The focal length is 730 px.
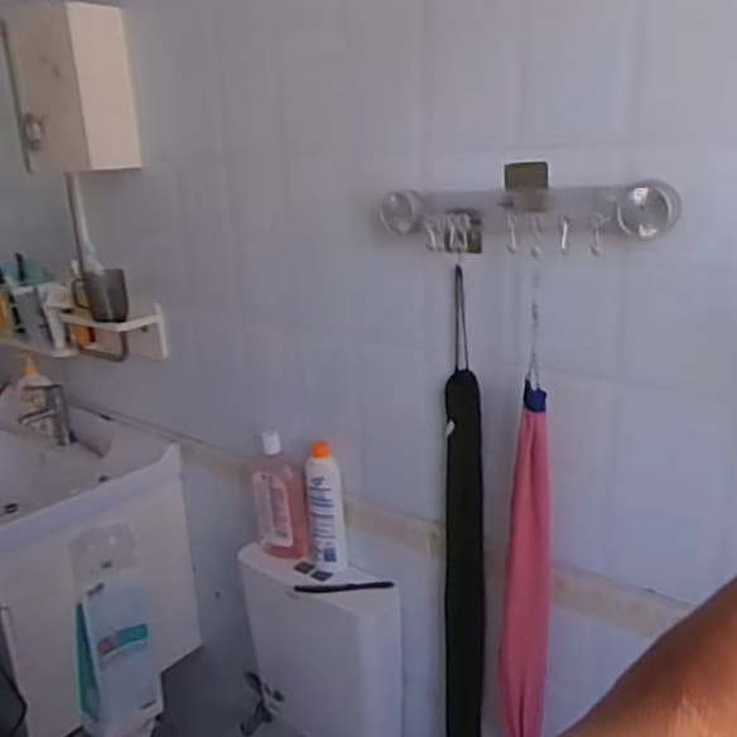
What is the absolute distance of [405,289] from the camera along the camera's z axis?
113.0 cm

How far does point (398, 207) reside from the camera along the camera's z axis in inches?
41.20

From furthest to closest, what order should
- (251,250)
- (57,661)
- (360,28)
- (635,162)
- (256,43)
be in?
(57,661) → (251,250) → (256,43) → (360,28) → (635,162)

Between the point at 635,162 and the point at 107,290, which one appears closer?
the point at 635,162

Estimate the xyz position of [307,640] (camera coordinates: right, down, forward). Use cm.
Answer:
(-11.8, 52.3, 140.8)

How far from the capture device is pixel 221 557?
1.698 meters

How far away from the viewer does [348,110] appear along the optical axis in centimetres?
111.7

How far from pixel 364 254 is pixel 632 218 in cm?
44.2

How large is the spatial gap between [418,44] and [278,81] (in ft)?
0.932

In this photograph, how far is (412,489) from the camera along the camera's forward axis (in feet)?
4.046

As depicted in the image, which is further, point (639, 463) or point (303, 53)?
point (303, 53)

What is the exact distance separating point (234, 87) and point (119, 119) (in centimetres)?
30.9

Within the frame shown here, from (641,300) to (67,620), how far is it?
4.250 ft

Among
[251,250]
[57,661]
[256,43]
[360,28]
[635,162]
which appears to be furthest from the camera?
[57,661]

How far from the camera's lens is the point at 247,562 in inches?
57.34

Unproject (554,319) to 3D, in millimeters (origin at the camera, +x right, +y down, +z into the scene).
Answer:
(242, -63, 950)

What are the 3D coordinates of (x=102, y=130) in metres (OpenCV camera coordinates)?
(-0.517, -0.463, 1.426)

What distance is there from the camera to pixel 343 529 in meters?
1.326

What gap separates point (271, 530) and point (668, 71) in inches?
39.61

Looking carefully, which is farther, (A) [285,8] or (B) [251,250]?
(B) [251,250]

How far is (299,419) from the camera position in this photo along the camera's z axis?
4.484 feet

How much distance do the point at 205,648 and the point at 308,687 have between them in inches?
17.18

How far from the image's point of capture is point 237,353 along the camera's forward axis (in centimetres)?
145.4
